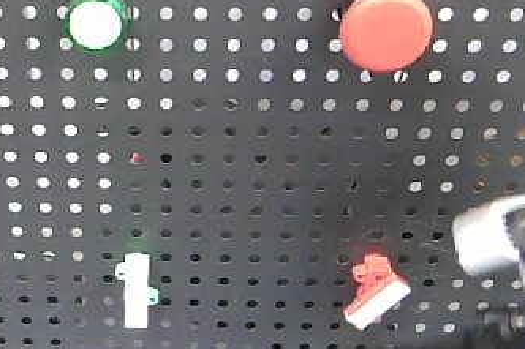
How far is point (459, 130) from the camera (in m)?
0.384
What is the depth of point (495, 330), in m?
0.339
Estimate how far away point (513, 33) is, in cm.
36.0
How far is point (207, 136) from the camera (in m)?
0.385
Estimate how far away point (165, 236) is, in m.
0.413
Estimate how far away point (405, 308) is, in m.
0.434
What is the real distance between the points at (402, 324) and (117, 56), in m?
0.229
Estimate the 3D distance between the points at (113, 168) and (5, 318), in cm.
12.2
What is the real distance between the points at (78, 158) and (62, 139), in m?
0.013
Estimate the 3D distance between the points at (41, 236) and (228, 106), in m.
0.125
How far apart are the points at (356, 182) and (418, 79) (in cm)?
6.2
